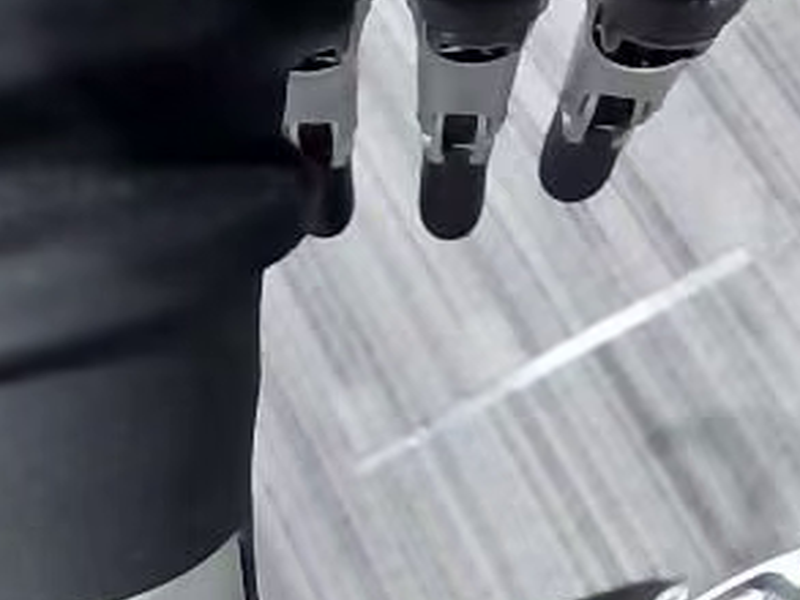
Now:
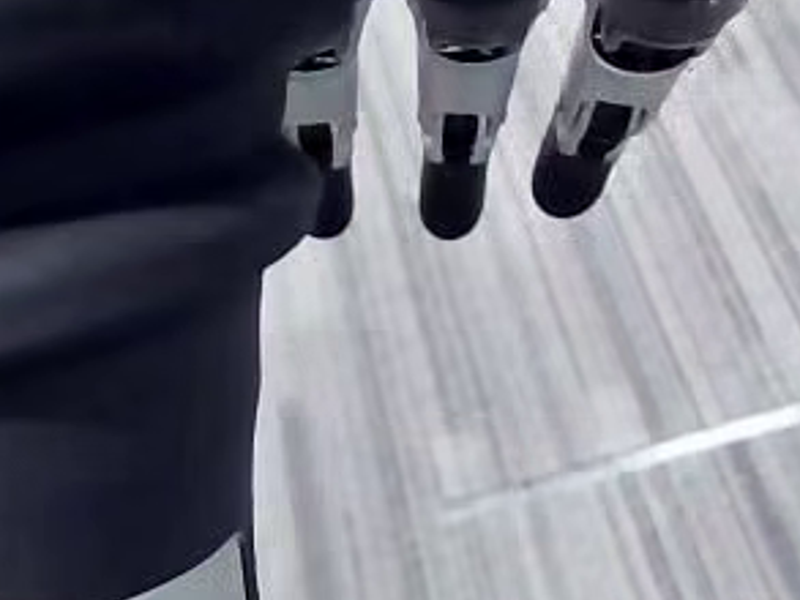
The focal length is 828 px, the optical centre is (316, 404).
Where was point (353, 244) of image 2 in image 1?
hidden
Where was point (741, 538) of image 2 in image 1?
[619, 434]
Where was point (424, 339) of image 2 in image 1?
[296, 293]
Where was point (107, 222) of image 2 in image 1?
on the gripper
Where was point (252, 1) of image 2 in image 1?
on the gripper
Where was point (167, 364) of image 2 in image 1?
on the gripper
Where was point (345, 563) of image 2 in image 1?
[278, 529]
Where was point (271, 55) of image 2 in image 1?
on the gripper
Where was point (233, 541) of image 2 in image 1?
on the gripper
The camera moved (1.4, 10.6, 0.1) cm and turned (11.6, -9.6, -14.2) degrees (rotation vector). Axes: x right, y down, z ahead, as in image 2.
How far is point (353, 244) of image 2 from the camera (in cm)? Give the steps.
Match in image 1: hidden, so can't triangulate
Depth ≈ 71.3 cm
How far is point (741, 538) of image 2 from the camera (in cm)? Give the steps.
Match in image 1: (619, 434)
Lens distortion: small
Corrected for the turn = (619, 434) rotated by (-11.6, 9.6, 14.2) degrees = (762, 716)
Shift in y = 716 - 538 = 178 px
Pixels from centre = 716 - 404 = 312 px
Depth = (focal length · move down - pixels from centre · move ahead) / shift = (828 · 10.6 - 312 · 0.1) / 178 = (8776.8 - 31.2) / 178 = 8745.6 / 178 = 49.1 cm
